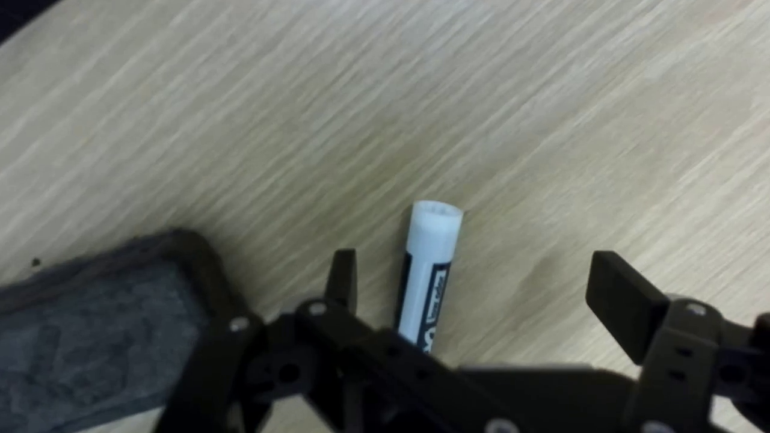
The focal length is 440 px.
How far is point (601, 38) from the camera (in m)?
0.159
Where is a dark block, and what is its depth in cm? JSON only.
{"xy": [103, 337], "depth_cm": 13.3}
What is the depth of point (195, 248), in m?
0.138
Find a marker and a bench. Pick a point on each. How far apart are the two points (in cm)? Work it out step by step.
Marker: at (435, 237), depth ~ 15.6 cm
Bench: at (601, 121), depth ~ 16.9 cm
Offset in the image plane ~ 7.9 cm
Depth offset = 16.9 - 15.6 = 1.3 cm
Distance = sqrt(offset in the image plane**2 + depth offset**2) = sqrt(7.9**2 + 1.3**2) = 8.0 cm
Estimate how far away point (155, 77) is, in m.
0.139
